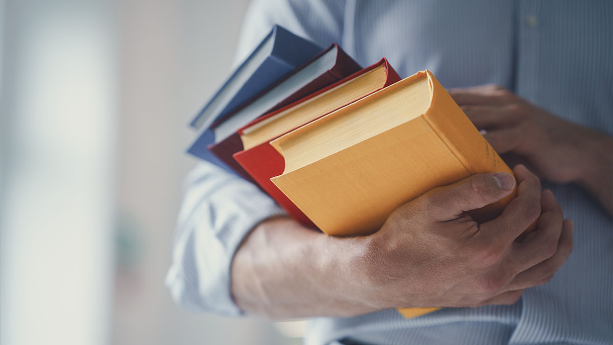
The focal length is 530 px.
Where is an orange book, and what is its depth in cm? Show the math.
Location: (382, 159)
Edge pixels: (278, 186), (478, 133)
Span in the image = √((478 − 278)² + (186 − 133)²) = 207 px
Actual span ≈ 13.0 cm
Depth = focal length × actual span / span in the image = 530 × 13.0 / 207 = 33.3 cm
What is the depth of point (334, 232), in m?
0.407
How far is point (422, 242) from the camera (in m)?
0.356
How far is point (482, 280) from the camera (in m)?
0.375
